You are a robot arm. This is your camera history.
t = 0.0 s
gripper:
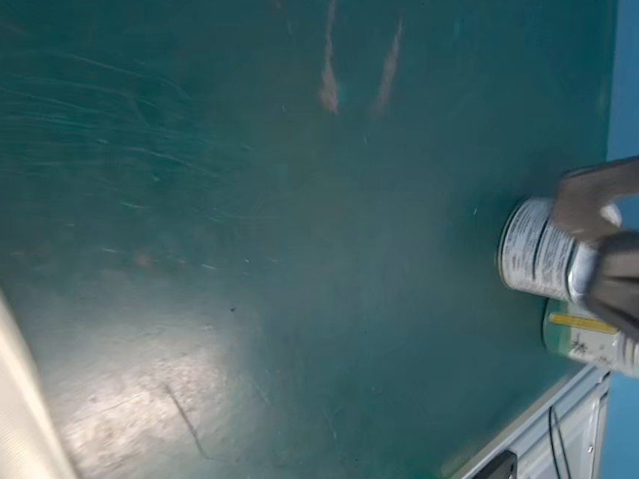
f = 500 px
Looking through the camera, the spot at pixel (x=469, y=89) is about 36.4 cm away.
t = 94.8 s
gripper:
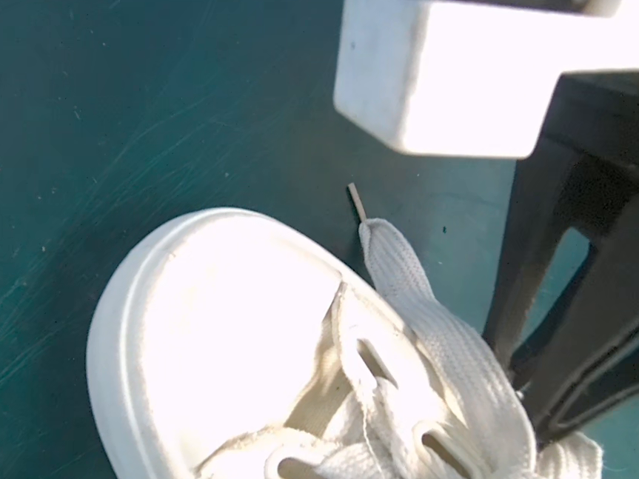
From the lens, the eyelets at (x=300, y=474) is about 13.7 cm away.
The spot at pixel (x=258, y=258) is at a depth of 15.6 cm.
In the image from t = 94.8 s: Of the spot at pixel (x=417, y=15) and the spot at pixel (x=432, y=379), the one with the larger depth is the spot at pixel (x=432, y=379).
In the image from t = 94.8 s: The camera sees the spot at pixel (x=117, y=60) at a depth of 19.3 cm.
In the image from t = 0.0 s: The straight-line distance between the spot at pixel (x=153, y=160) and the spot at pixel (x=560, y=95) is 34.8 cm.
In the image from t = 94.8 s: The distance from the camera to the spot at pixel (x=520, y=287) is 15.3 cm.
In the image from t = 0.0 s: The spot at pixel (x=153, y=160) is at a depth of 23.5 cm.
